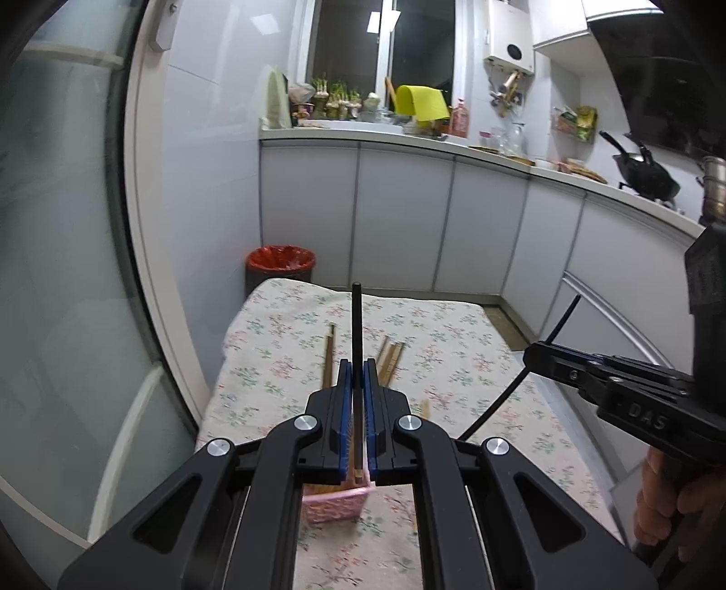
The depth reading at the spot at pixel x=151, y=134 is 20.0 cm.
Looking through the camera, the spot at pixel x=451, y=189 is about 106.0 cm away.
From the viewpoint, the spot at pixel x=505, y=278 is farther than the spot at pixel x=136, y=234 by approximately 106.8 cm.
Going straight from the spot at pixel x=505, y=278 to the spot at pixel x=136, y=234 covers 145.0 cm.
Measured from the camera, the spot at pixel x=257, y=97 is 78.5 cm away.
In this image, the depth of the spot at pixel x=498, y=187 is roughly 105.3 cm.
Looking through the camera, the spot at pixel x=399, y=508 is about 27.7 cm away.
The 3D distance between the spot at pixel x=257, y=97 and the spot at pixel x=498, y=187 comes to 106.0 cm.
